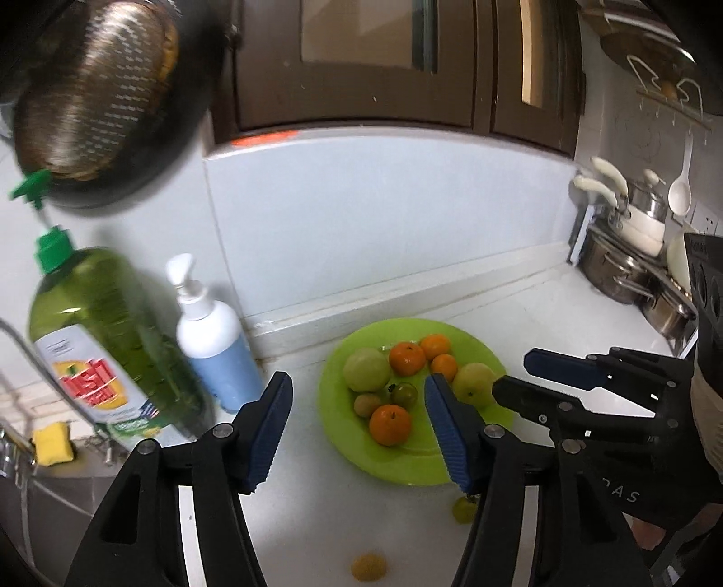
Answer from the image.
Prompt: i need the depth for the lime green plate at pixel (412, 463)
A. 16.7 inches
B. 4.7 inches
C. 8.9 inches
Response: C

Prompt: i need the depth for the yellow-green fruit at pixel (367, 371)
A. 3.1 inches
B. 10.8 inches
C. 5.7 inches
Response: B

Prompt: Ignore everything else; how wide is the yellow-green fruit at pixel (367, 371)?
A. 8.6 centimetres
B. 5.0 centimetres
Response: B

